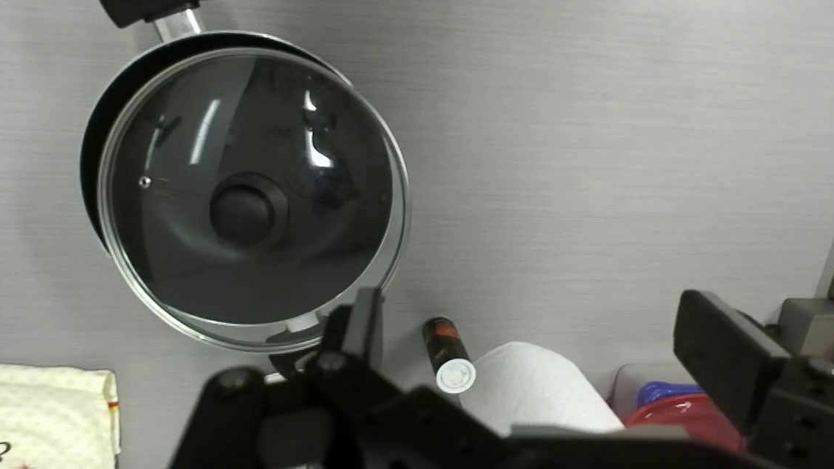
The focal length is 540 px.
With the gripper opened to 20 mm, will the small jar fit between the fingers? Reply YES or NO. NO.
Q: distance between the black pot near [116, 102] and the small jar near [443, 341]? I'd say 358 mm.
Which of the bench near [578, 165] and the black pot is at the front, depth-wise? Should be the black pot.
